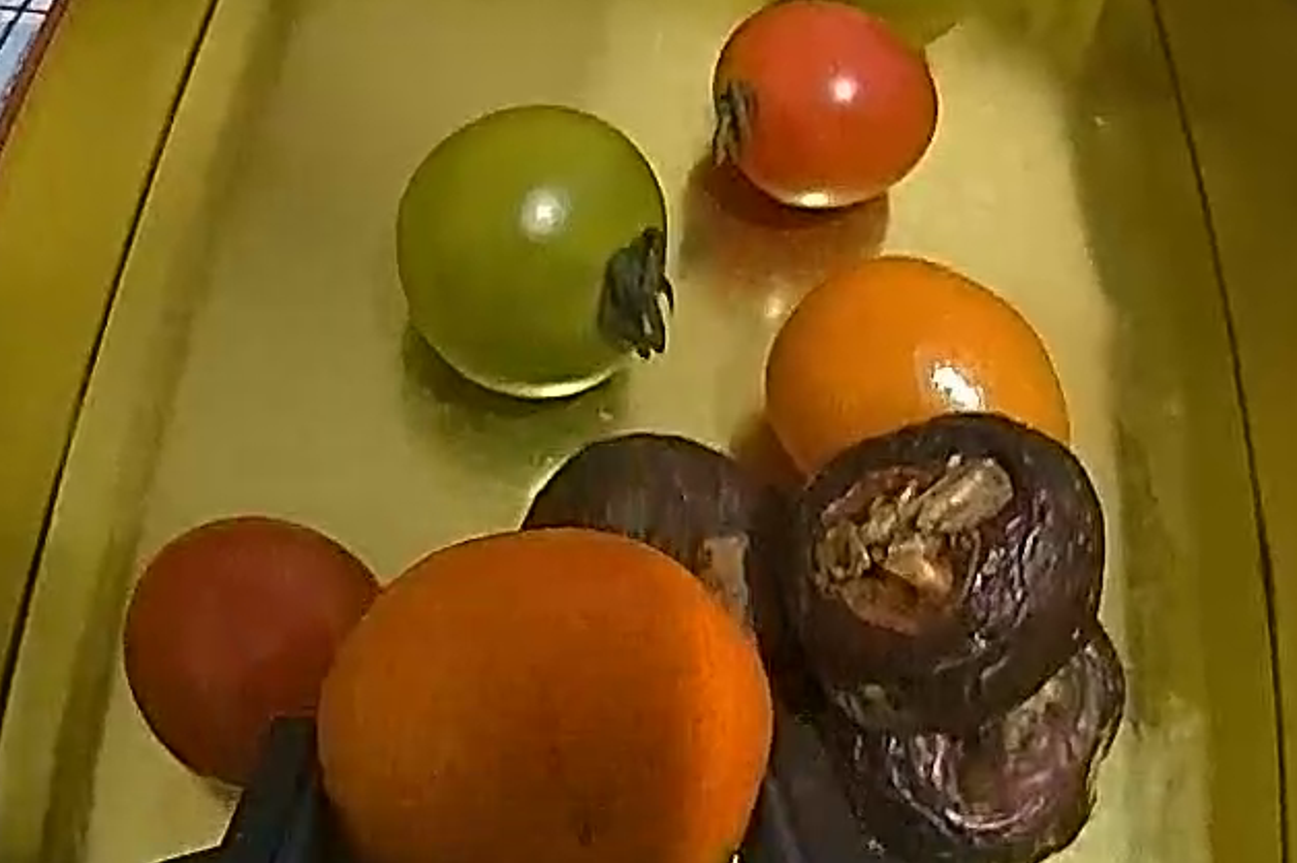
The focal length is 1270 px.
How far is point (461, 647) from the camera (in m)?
0.099
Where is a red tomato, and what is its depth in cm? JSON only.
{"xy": [823, 102], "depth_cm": 17.3}
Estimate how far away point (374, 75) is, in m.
0.201
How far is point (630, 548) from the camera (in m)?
0.106
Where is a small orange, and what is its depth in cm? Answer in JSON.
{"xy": [893, 343], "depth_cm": 14.8}
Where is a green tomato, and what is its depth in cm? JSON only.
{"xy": [535, 224], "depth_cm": 15.0}
